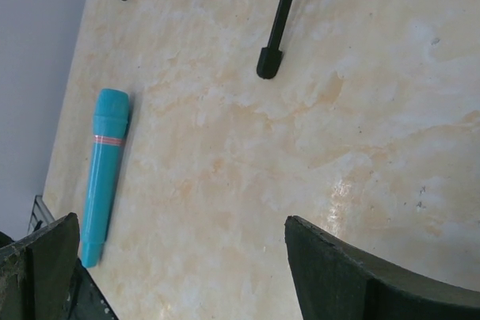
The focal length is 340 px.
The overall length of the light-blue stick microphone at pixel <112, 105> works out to 23 cm.
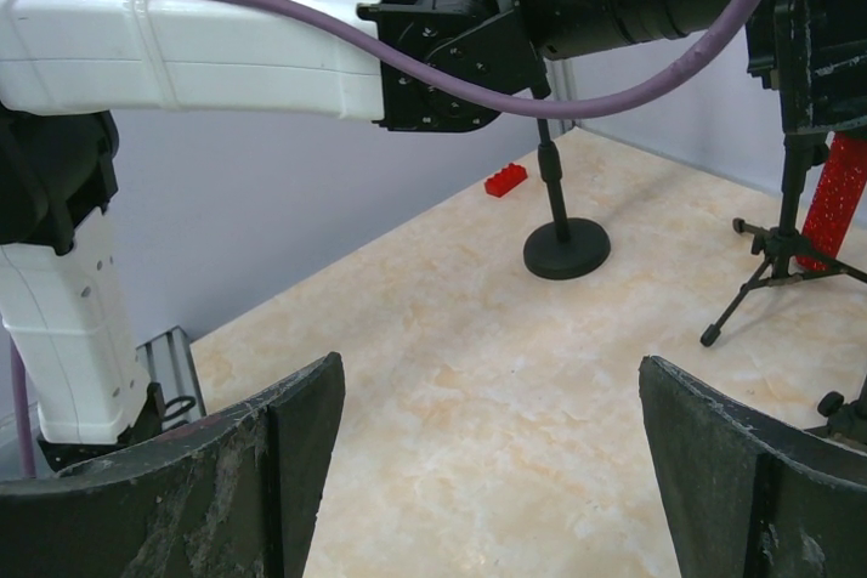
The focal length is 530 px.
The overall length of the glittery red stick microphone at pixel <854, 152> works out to 11 cm.
